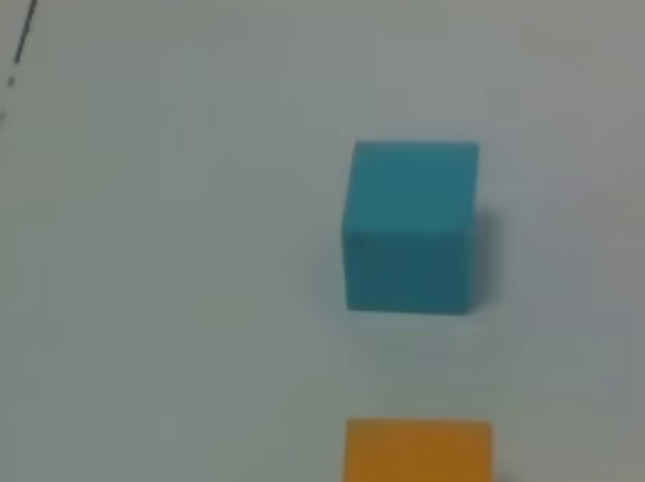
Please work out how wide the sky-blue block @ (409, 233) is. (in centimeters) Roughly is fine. My estimate is 4 centimeters.
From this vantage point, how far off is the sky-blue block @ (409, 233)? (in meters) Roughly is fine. Roughly 0.41 meters.
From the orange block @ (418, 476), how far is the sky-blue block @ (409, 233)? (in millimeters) That's roughly 86 millimeters.
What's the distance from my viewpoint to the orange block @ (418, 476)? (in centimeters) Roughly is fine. Close to 36 centimeters.
